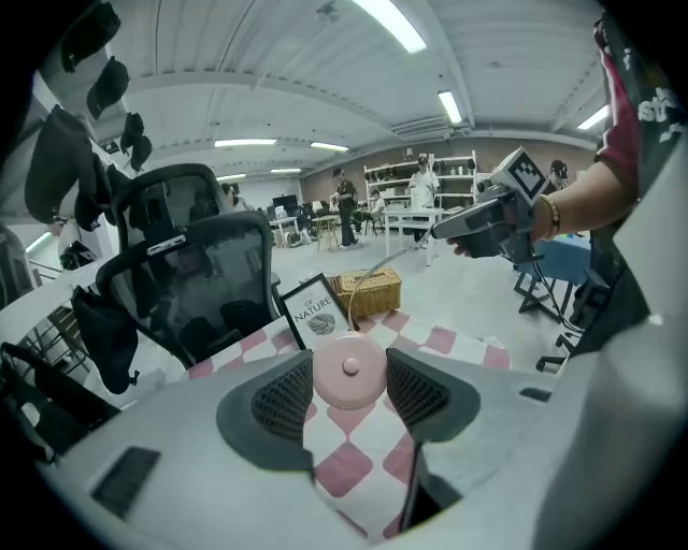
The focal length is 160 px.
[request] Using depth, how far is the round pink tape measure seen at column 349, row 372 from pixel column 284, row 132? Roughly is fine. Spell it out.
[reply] Four hundred sixty-two centimetres
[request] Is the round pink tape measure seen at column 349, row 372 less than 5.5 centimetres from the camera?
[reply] No
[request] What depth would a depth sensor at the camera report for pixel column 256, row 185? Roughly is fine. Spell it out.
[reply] Four hundred eighty-four centimetres
